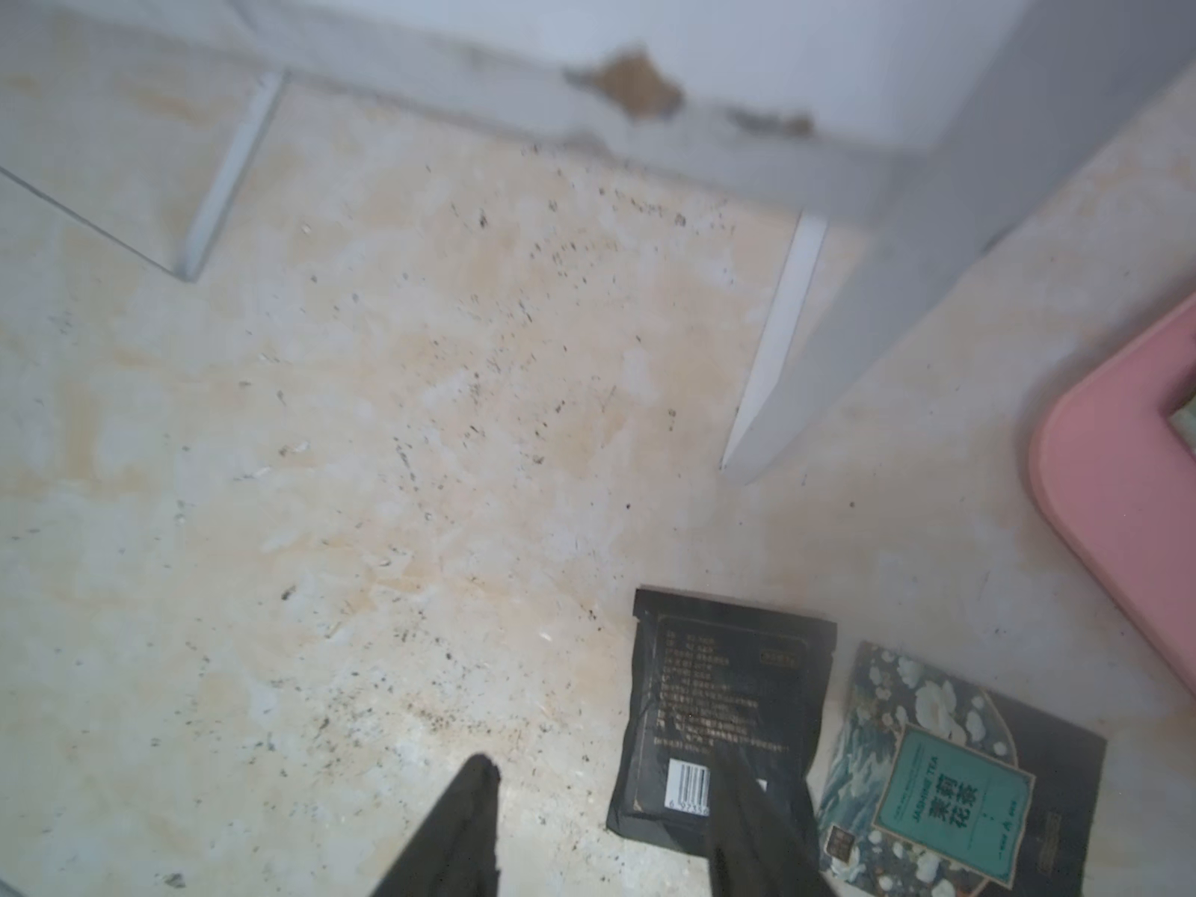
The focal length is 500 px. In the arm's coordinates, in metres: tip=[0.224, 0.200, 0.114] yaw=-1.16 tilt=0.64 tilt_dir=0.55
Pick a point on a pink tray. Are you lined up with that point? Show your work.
Pink tray: at (1141, 543)
Going straight down, the gripper lands at: (635, 666)
Gap right in the picture ≈ 0.184 m
Gap up in the picture ≈ 0.045 m
Picture right, in the arm's axes = (cos(yaw), sin(yaw)) = (cos(-1.16), sin(-1.16)) = (0.399, -0.917)
Picture up, in the arm's axes = (-sin(yaw), cos(yaw)) = (0.917, 0.399)
Move = gap right · picture right + gap up · picture up = 0.184 · (0.399, -0.917) + 0.045 · (0.917, 0.399) = (0.115, -0.151) m
Target = tip + move = (0.224, 0.200) + (0.115, -0.151) = (0.339, 0.049) m
Length of the move = √(0.115² + (-0.151)²) = 0.190 m
Lined up (within 0.02 m)? 0.190 ≥ 0.02, so no
